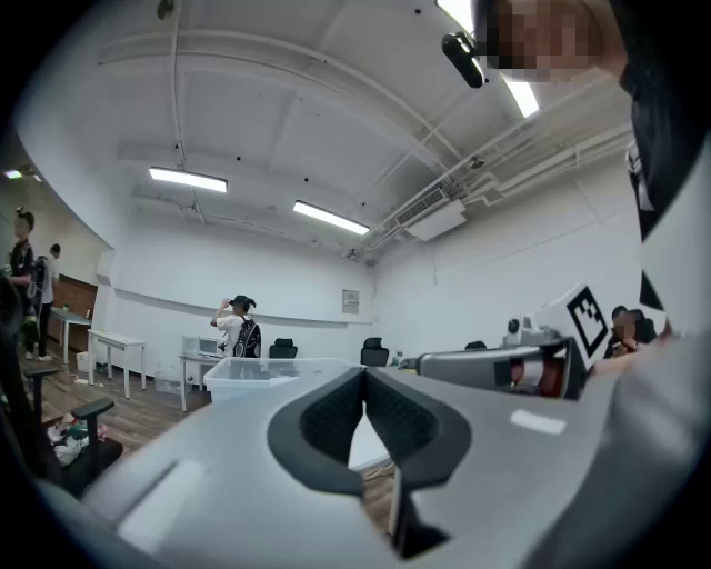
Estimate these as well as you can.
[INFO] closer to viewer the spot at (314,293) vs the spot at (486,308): the spot at (486,308)
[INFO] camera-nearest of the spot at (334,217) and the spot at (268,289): the spot at (334,217)
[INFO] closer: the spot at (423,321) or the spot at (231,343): the spot at (231,343)
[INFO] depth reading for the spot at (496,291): 1.92 m
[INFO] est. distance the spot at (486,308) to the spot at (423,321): 1.09 m
